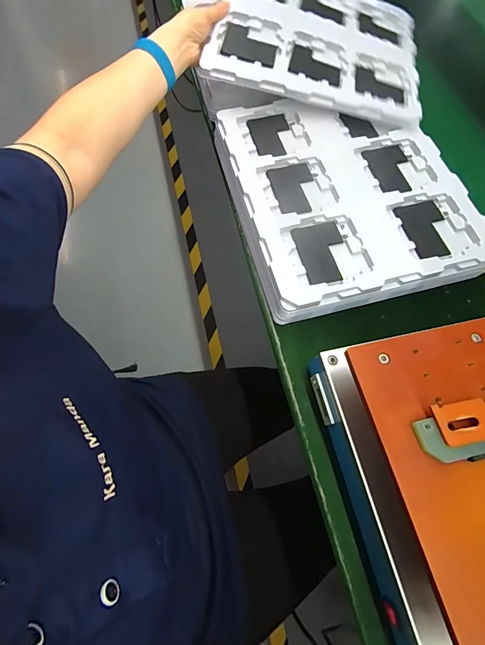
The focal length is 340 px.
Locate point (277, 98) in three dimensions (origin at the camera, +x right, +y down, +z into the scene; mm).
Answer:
(51, -335, 464)

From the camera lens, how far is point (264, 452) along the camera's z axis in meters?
1.145

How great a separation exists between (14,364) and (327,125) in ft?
1.571

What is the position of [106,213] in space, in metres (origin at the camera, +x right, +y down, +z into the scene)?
(-0.354, -0.290, 0.836)

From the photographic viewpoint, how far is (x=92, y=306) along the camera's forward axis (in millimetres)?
907

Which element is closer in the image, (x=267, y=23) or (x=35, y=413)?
(x=35, y=413)

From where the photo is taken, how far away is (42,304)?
0.856 ft

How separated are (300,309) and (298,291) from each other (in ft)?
0.067

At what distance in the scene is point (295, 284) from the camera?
383mm

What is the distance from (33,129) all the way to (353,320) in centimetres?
39.6

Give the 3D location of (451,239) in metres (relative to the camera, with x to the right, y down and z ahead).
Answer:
(0.253, -0.108, 0.422)

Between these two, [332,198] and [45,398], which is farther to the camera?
[332,198]

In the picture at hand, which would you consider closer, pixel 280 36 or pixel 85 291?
pixel 280 36

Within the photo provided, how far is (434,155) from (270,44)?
0.279 meters

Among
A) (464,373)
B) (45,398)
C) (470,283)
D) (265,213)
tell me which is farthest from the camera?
(470,283)

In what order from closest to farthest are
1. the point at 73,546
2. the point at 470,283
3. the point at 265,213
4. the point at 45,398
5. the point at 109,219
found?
1. the point at 73,546
2. the point at 45,398
3. the point at 265,213
4. the point at 470,283
5. the point at 109,219

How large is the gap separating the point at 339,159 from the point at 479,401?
1.071ft

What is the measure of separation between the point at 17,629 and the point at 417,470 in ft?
0.821

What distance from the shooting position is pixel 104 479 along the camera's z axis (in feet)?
0.760

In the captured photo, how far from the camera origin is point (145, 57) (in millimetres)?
354

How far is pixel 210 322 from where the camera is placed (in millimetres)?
1182

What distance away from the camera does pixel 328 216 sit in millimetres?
416

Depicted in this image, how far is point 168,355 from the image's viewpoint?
3.394 ft
